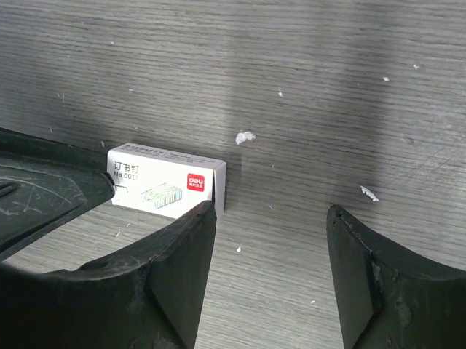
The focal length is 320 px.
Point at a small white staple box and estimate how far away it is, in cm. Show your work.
Location: (166, 179)
Endpoints: (108, 172), (224, 194)
Span in pixels = sqrt((224 - 108)^2 + (194 - 172)^2) = 118 px
Actual span ≈ 5.8 cm
Distance from the camera = focal length * actual span / span in pixels = 320 * 5.8 / 118 = 15.7 cm
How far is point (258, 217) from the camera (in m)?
0.163
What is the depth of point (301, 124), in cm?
14.3
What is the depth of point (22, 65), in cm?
17.0
